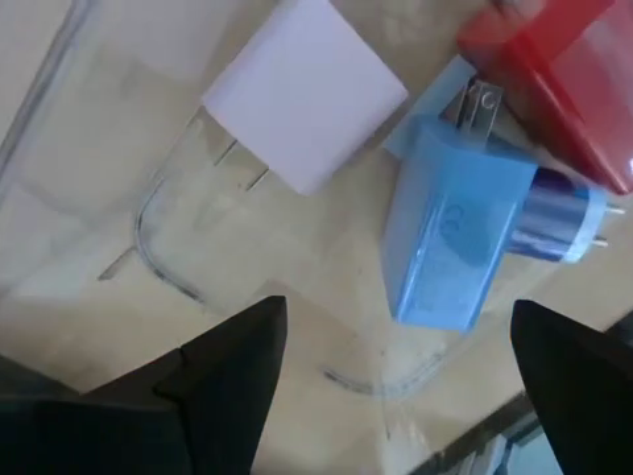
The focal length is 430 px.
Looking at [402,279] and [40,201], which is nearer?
[402,279]

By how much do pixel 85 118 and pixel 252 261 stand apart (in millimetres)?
76

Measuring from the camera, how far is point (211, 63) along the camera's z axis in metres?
0.142

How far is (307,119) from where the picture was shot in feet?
0.386

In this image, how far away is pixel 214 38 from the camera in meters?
0.139

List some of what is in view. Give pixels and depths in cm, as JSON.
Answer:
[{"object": "white adapter", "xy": [303, 93], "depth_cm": 11.5}, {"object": "blue adapter", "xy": [446, 238], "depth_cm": 11.3}]

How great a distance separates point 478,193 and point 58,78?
136 mm

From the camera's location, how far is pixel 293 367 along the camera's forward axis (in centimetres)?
19.9

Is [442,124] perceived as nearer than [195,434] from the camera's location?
No

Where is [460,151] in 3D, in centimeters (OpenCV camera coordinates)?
(3.6, -2.2, 10.4)

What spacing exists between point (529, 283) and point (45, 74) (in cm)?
19.6

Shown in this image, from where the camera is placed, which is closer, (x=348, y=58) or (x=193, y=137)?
(x=348, y=58)

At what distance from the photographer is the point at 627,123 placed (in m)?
0.096

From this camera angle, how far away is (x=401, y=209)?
144 mm

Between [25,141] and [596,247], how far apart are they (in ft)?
0.726

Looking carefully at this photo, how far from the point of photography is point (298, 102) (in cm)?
11.6

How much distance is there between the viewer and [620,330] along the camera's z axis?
189 millimetres

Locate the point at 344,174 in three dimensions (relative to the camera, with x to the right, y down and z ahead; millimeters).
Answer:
(11, -23, 157)
